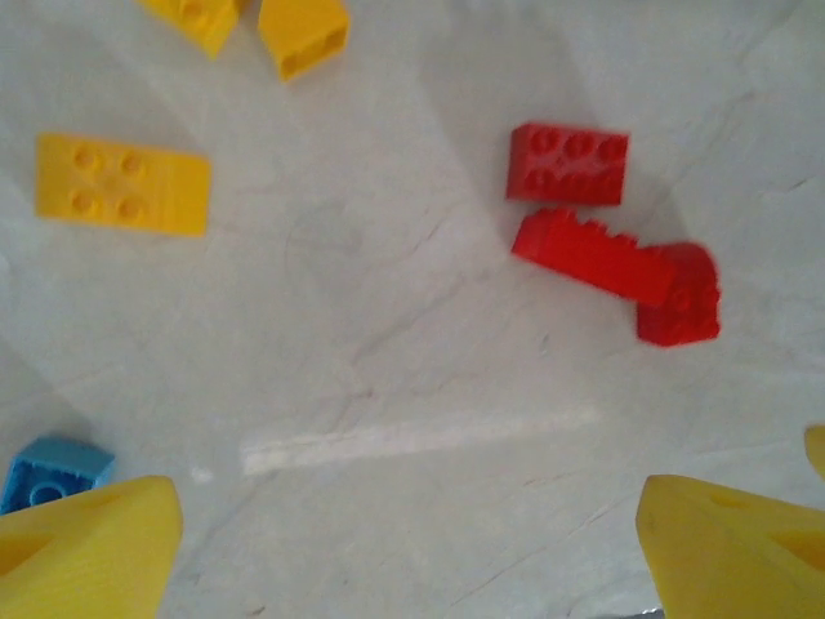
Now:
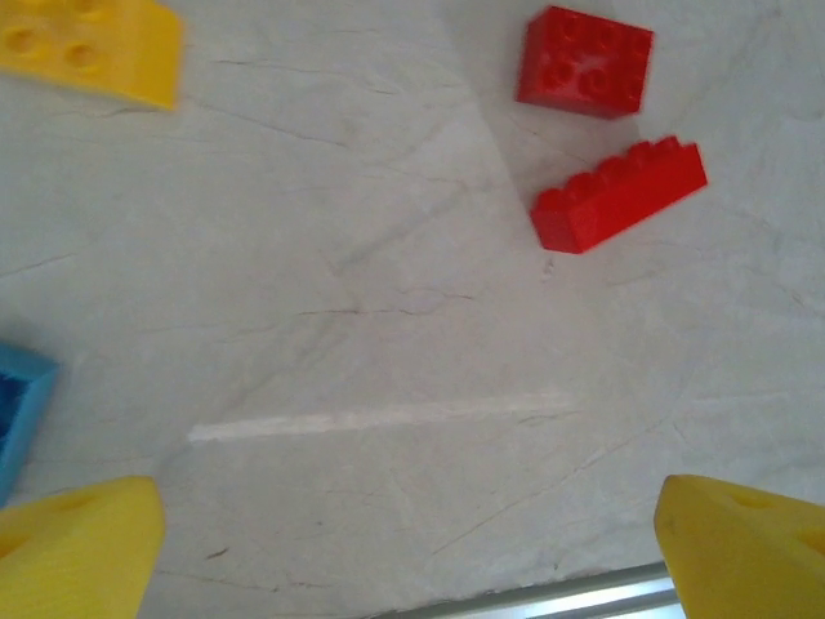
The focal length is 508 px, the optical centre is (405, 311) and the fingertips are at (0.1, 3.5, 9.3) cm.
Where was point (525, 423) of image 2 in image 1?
[530, 485]
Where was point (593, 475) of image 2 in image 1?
[599, 529]
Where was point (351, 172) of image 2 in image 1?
[359, 274]
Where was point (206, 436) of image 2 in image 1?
[243, 509]
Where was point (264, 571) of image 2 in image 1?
out of view
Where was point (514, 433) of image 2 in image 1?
[521, 495]
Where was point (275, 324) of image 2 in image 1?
[298, 410]
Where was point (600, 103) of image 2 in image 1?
[583, 197]
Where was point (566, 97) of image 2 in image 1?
[550, 197]
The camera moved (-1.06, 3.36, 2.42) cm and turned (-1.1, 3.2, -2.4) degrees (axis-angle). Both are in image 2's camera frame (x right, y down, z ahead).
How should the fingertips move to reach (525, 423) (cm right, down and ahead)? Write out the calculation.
Match in image 1: (530, 485)
Lens distortion: small
Without the rotation = (530, 485) rotated by (1.1, -3.2, 2.4) degrees = (493, 477)
Shift in y = 477 - 423 = 54 px
Pixels from centre = 477 - 311 = 166 px
Depth = (focal length * move down - pixels from centre * move ahead) / shift = (508 * 3.36 - 166 * 2.42) / 54 = (1706.88 - 401.72) / 54 = 1305.16 / 54 = 24.2 cm
Right of the camera = (x - centre x) * depth / focal length = (525 - 405) * 24.2 / 508 = 5.7 cm
Down from the camera = (y - centre y) * depth / focal length = (423 - 311) * 24.2 / 508 = 5.3 cm
From the fingertips = (right, down, depth) - fingertips = (5.7, 5.3, 24.2) - (0.1, 3.5, 9.3) = (5.6, 1.8, 14.9) cm
If I closed now, would that point be between the fingertips? no
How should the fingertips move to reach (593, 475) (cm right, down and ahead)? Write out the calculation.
Match in image 1: (599, 529)
Lens distortion: small
Without the rotation = (599, 529) rotated by (1.1, -3.2, 2.4) degrees = (557, 521)
Shift in y = 521 - 475 = 46 px
Pixels from centre = 521 - 311 = 210 px
Depth = (focal length * move down - pixels from centre * move ahead) / shift = (508 * 3.36 - 210 * 2.42) / 46 = (1706.88 - 508.2) / 46 = 1198.68 / 46 = 26.1 cm
Right of the camera: about 9.8 cm
Down from the camera: about 8.5 cm
From the fingertips = (right, down, depth) - fingertips = (9.8, 8.5, 26.1) - (0.1, 3.5, 9.3) = (9.7, 5.0, 16.8) cm
If I closed now, would that point be between the fingertips? no
